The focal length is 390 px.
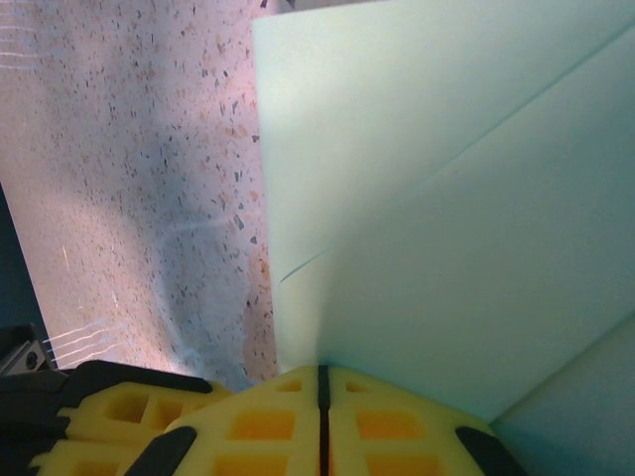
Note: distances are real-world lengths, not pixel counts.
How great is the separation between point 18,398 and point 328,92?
109 millimetres

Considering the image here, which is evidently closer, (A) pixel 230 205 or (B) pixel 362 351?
(B) pixel 362 351

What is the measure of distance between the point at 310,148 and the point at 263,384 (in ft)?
0.16

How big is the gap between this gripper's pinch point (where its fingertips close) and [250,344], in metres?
0.04

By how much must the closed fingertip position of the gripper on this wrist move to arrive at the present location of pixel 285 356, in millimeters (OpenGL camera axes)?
(-11, 4, -12)

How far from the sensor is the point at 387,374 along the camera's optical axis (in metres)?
0.08

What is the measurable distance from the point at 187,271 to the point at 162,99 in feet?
0.19

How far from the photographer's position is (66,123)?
213 millimetres

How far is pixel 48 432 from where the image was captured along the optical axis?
9.5 cm

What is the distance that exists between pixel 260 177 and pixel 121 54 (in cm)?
8.6

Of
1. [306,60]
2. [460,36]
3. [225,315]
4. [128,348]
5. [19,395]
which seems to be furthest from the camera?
[128,348]

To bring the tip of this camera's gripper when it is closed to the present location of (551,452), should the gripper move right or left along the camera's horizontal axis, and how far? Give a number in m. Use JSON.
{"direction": "right", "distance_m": 0.034}

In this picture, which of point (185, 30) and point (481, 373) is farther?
point (185, 30)

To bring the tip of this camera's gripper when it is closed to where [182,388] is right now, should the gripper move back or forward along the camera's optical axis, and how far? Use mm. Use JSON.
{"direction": "forward", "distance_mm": 24}

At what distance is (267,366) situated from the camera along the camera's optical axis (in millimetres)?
116

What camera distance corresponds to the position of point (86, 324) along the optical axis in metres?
0.33

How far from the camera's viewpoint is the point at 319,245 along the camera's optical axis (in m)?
0.08

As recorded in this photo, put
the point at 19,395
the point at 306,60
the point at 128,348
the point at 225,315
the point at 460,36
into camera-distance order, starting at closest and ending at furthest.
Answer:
the point at 460,36 < the point at 306,60 < the point at 19,395 < the point at 225,315 < the point at 128,348

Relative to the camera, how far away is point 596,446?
0.05 m

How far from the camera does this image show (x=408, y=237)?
67 mm

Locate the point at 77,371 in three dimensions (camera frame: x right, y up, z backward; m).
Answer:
(-0.070, -0.038, -0.112)

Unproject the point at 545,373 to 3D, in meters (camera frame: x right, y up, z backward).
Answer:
(0.033, -0.019, -0.056)

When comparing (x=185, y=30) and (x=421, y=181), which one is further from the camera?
(x=185, y=30)

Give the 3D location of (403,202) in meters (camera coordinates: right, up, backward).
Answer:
(0.014, 0.007, -0.065)

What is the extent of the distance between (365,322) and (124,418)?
78mm

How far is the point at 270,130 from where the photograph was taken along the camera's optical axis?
0.280 feet
